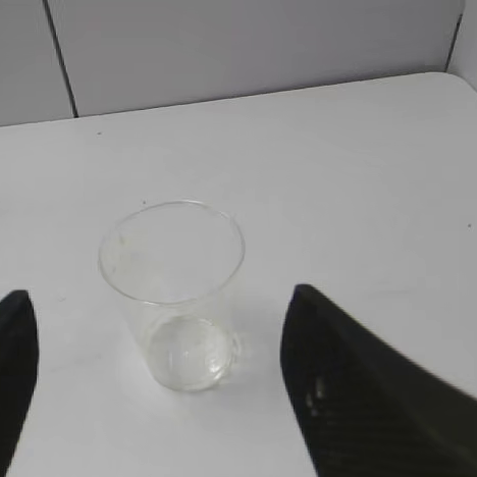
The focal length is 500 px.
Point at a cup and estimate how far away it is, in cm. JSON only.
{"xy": [171, 259], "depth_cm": 30.2}
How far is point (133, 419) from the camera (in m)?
0.277
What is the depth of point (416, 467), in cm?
6.8
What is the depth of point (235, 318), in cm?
32.0
